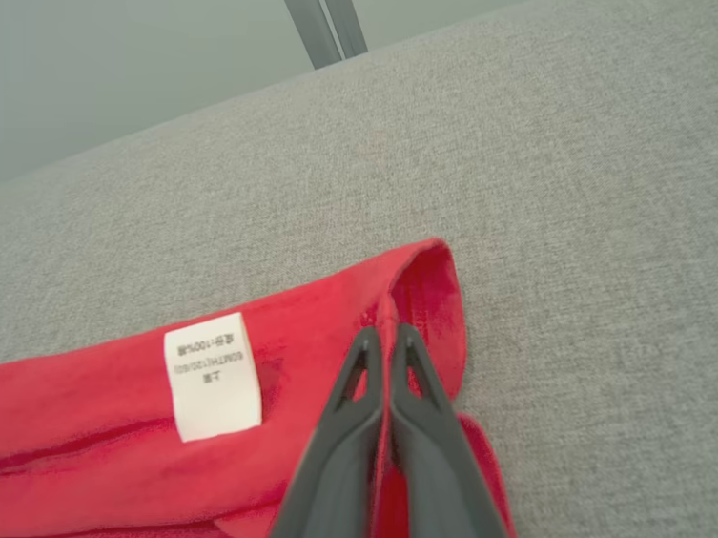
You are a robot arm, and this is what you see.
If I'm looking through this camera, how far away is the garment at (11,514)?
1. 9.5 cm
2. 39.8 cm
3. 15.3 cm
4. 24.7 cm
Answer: 3.
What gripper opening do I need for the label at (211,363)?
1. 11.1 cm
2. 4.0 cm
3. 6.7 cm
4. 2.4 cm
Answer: 4.
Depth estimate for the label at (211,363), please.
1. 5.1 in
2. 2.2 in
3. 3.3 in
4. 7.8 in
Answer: 1.
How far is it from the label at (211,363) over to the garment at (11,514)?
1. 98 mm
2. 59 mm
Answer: 1.
